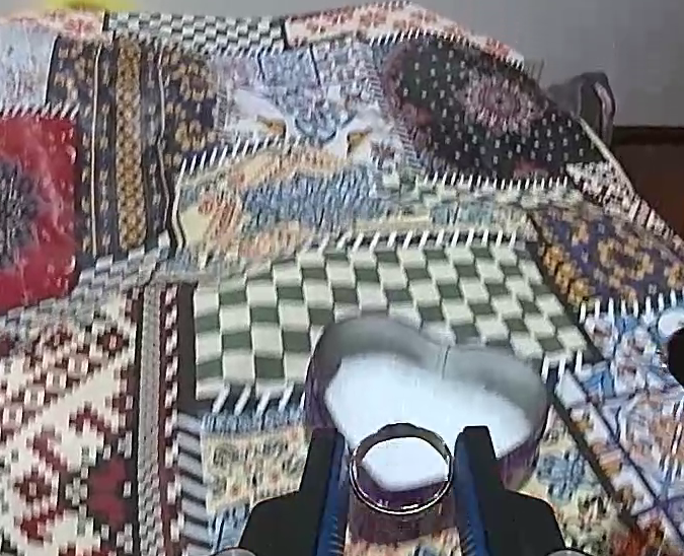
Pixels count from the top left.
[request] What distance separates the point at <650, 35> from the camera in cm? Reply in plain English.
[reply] The camera is 174.3 cm from the point at <650, 35>.
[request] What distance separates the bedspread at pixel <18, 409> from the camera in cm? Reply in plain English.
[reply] The camera is 25.4 cm from the bedspread at pixel <18, 409>.
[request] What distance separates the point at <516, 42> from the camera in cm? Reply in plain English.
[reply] The camera is 164.4 cm from the point at <516, 42>.
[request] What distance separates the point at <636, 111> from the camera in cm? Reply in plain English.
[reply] The camera is 193.1 cm from the point at <636, 111>.
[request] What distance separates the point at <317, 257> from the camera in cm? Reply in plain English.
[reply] The camera is 34.9 cm from the point at <317, 257>.
